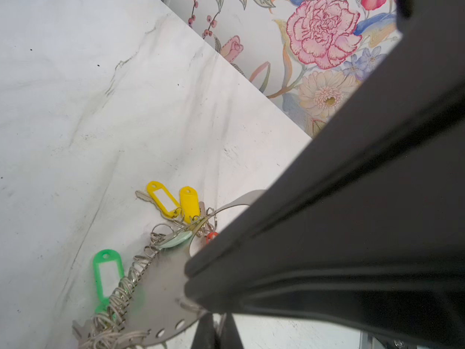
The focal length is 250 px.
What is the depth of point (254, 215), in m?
0.056
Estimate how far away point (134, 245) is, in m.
0.238
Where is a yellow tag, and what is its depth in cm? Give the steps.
Position in the image: (167, 203)
Edges: (151, 181), (176, 216)
Span in the image = sqrt((176 - 151)**2 + (216 - 181)**2) = 43 px
Actual span ~ 4.8 cm
Depth = focal length * actual span / span in the image = 250 * 4.8 / 43 = 27.9 cm
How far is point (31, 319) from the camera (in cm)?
17.3
